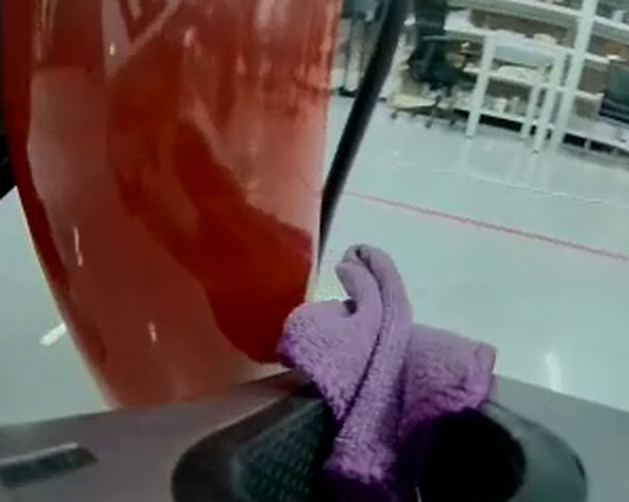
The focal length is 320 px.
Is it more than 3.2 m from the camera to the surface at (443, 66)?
no
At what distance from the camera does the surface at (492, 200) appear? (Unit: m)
about 0.865 m
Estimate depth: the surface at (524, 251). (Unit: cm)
about 61.6 cm
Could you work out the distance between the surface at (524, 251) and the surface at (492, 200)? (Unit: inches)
about 12.1 in
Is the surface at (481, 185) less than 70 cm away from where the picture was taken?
no
